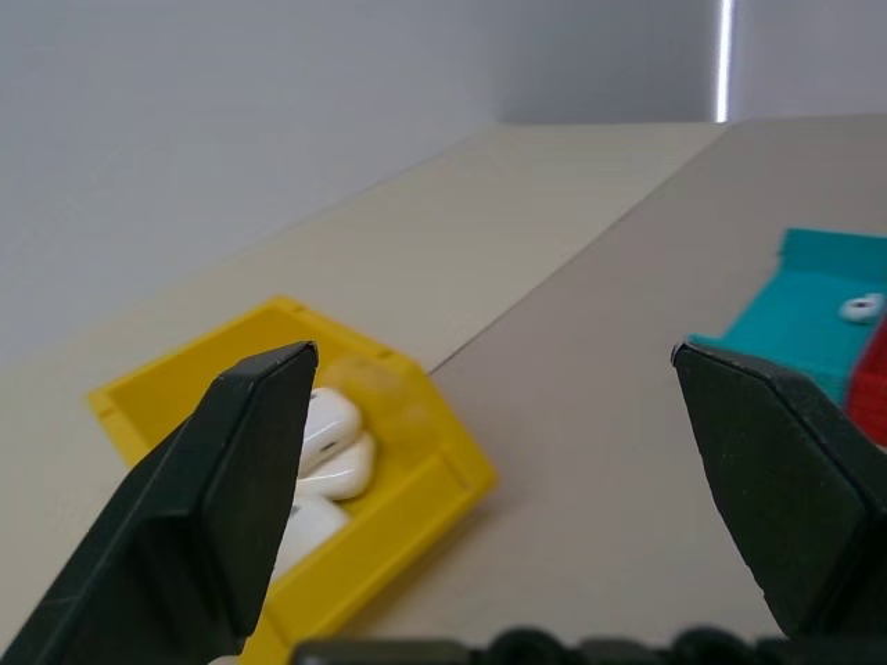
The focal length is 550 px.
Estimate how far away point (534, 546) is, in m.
0.225
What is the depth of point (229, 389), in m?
0.075
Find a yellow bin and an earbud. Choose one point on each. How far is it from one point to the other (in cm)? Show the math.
Yellow bin: at (433, 471), depth ≈ 22.2 cm
Earbud: at (337, 478), depth ≈ 24.6 cm
Offset in the image plane ≈ 4.4 cm
Depth offset = 24.6 - 22.2 = 2.4 cm
Distance = √(offset in the image plane² + depth offset²) = √(4.4² + 2.4²) = 5.0 cm
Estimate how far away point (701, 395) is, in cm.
9.3
